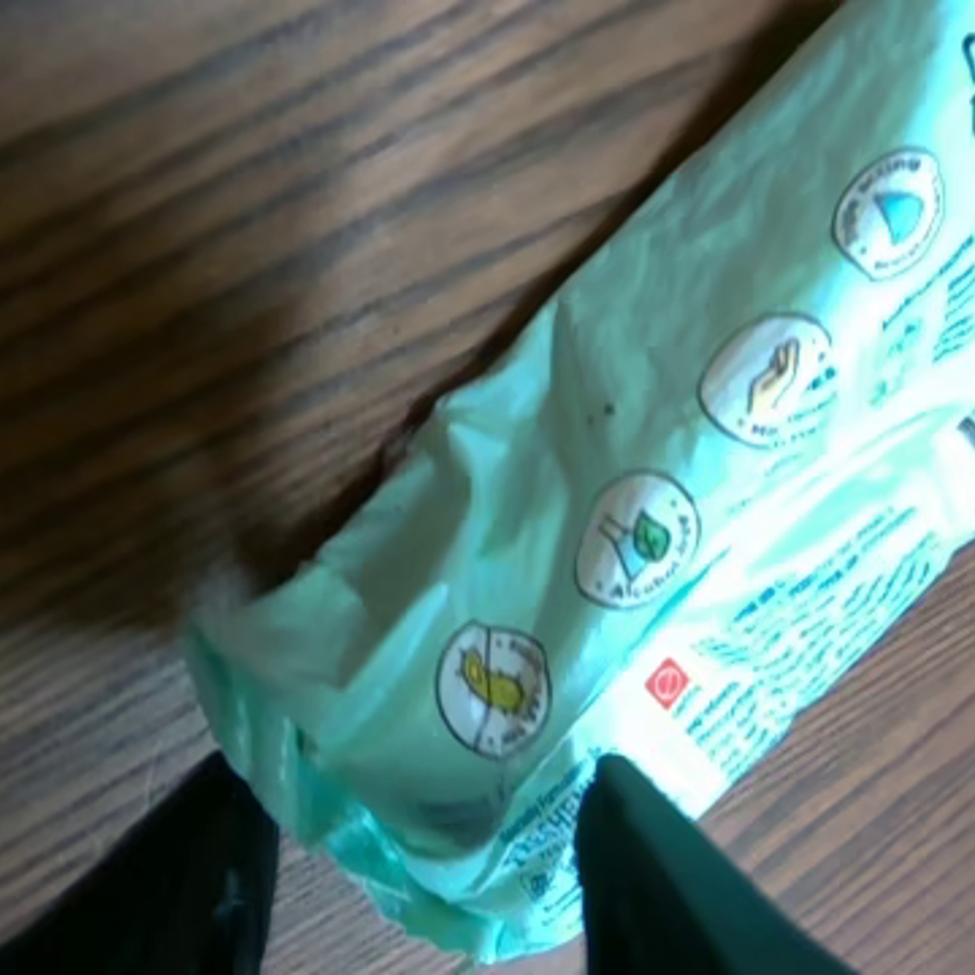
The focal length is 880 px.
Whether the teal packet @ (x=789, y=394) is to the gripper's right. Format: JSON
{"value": true}
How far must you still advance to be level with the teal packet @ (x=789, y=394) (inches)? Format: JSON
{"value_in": 0.6}
